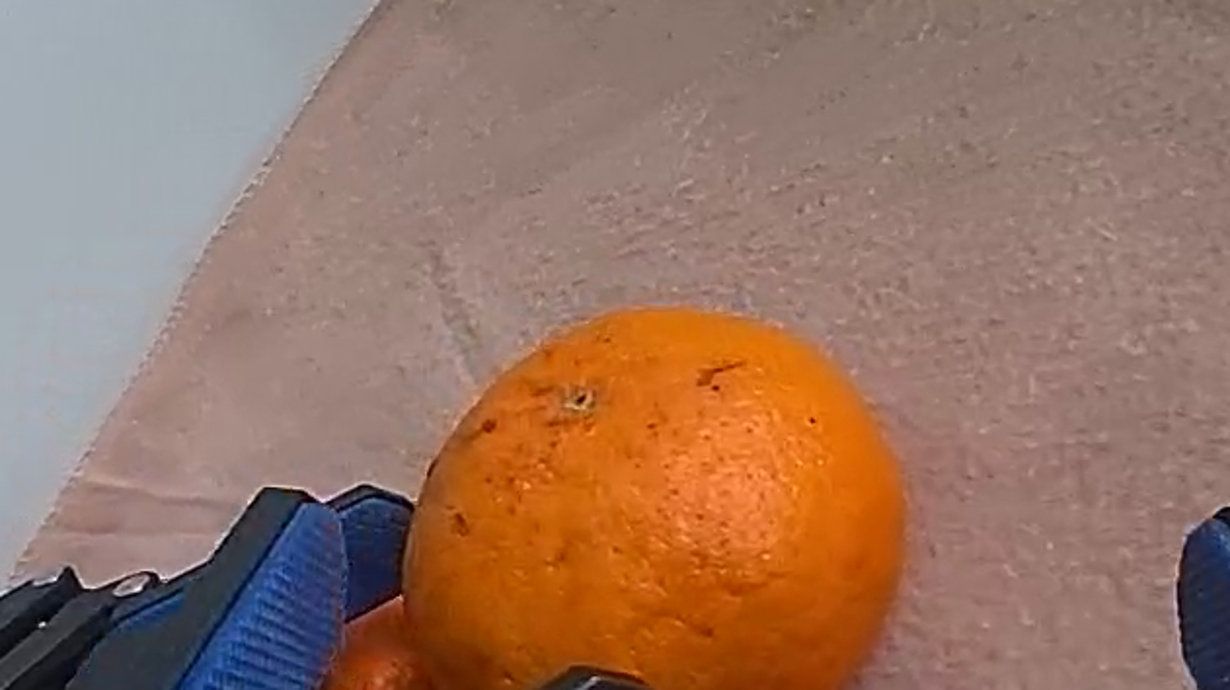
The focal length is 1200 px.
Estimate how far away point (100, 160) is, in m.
0.258
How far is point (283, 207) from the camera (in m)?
0.285
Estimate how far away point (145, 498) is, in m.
0.259
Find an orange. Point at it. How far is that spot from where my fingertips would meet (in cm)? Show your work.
Where the fingertips would meet: pixel (763, 522), depth ≈ 12.9 cm
Orange: pixel (673, 503), depth ≈ 14.1 cm
Forward = object depth - fingertip depth = 14.1 - 12.9 = 1.2 cm
Right of the fingertips ≈ -1.1 cm
Down from the fingertips ≈ 0.1 cm
Total distance = sqrt(forward^2 + right^2 + down^2) = sqrt(1.2^2 + (-1.1)^2 + 0.1^2) = 1.6 cm
